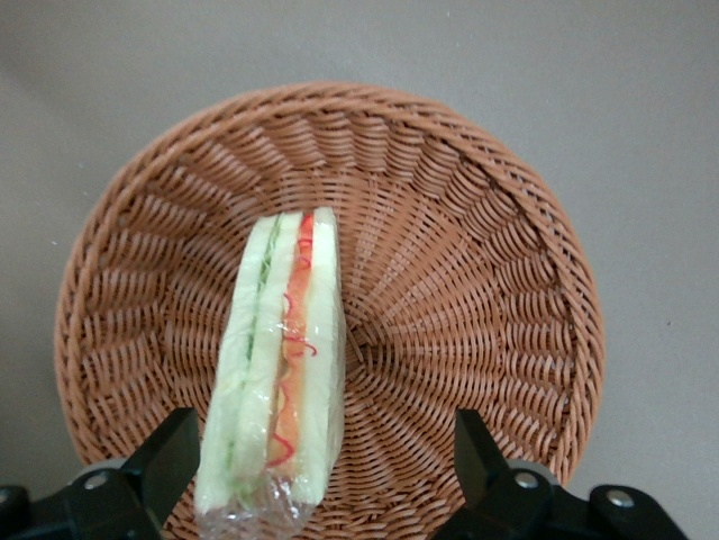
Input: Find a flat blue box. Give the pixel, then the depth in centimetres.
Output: not in frame
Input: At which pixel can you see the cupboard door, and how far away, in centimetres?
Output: cupboard door not visible
